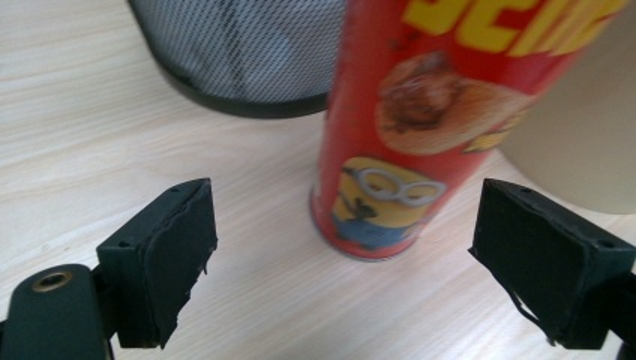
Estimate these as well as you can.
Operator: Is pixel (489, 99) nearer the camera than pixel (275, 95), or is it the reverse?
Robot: Pixel (489, 99)
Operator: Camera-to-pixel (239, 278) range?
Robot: ~0.171 m
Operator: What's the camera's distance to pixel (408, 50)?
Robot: ~0.079 m
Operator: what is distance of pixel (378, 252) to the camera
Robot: ~0.172 m
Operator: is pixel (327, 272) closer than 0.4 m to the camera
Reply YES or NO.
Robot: YES
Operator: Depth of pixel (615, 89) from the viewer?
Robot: ~0.156 m
